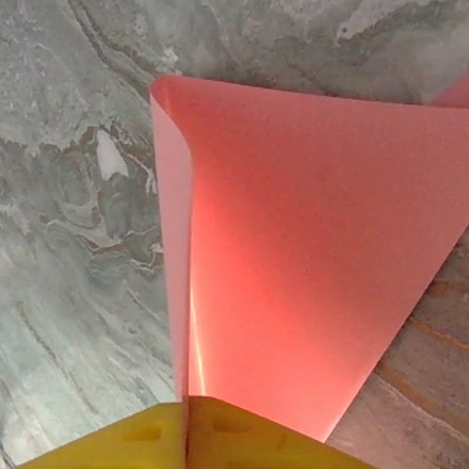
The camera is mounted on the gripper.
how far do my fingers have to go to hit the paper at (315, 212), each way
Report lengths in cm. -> right by 3, then up by 2, then forward by 3
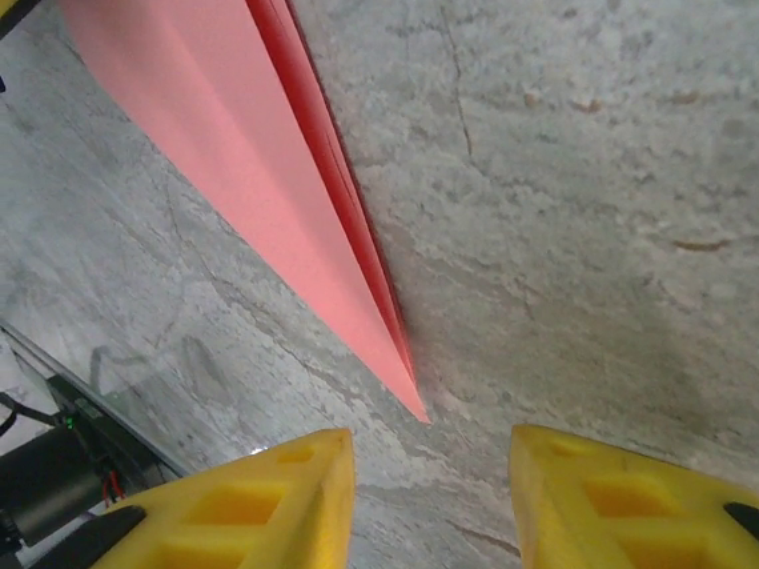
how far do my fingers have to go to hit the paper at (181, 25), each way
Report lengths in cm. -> left by 5, then up by 7, then forward by 5
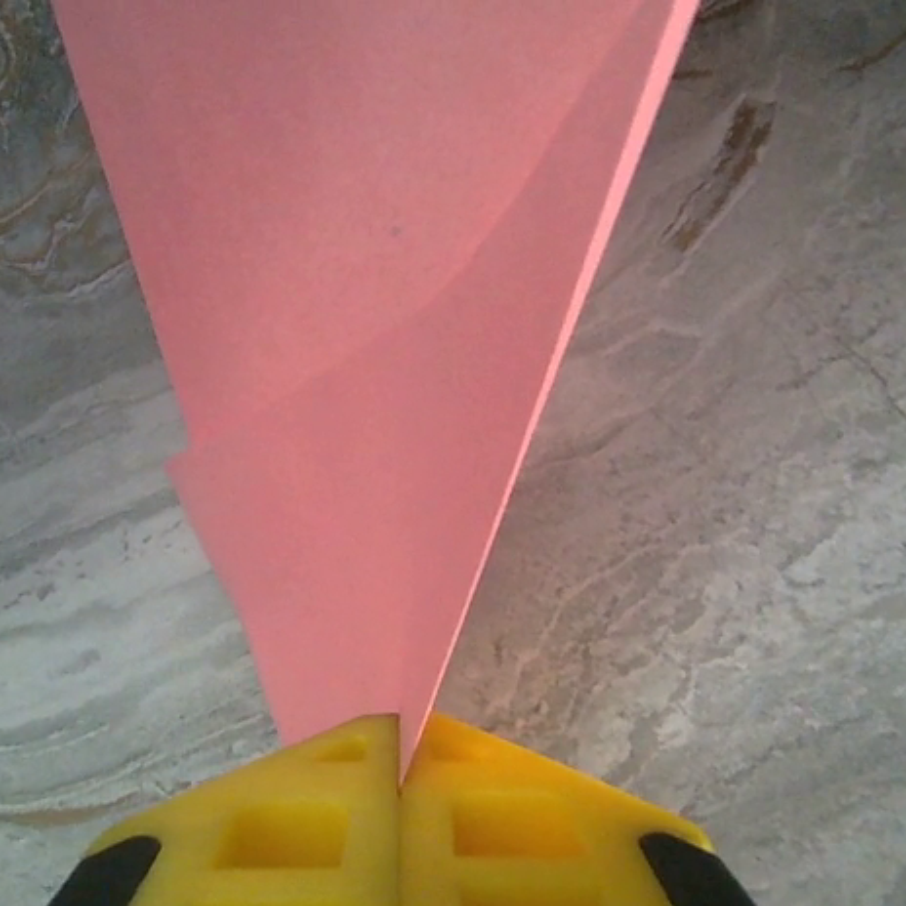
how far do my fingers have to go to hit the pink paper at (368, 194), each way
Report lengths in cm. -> left by 0, then up by 6, then forward by 5
